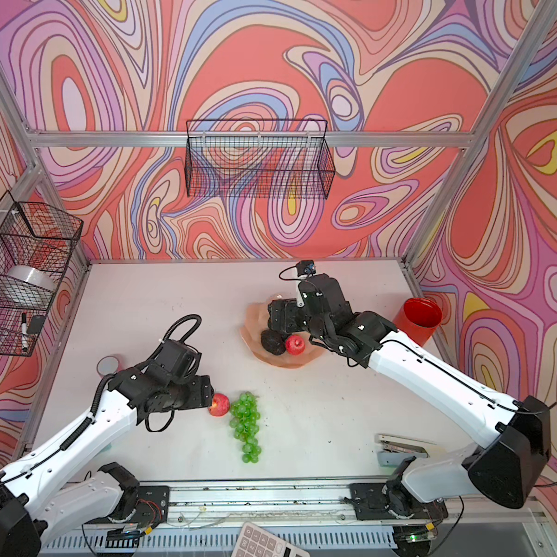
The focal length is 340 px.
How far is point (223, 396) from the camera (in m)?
0.869
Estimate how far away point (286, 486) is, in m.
0.784
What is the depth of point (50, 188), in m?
1.010
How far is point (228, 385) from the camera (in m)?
0.969
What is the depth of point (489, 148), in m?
0.906
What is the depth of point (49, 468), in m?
0.433
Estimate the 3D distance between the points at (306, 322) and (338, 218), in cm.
63.0
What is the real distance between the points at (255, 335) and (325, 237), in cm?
47.1
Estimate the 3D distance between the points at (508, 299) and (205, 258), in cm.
90.2
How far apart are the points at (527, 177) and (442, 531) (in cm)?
80.2
